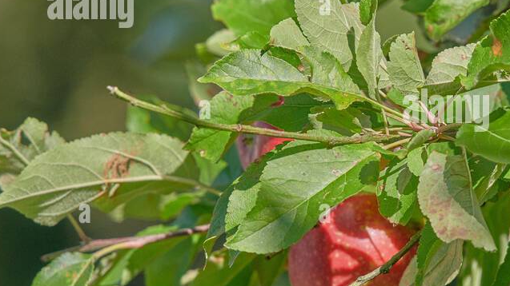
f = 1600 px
Along whichever side is longest, how long is the thin twig at pixel (x=126, y=243)?
(A) 8.1 centimetres (B) 5.2 centimetres
A
Length of the straight line joining the green leaf at pixel (x=95, y=176) and the thin twig at pixel (x=126, y=243)?
(A) 8.3 centimetres (B) 0.9 centimetres (C) 4.0 centimetres (D) 1.9 centimetres
C
